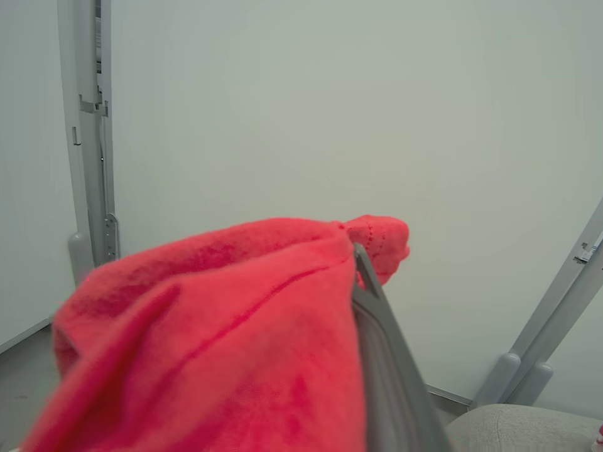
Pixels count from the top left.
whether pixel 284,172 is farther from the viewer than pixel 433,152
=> yes
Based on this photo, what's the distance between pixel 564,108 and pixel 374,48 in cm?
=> about 31.3cm
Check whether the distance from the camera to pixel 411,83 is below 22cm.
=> no
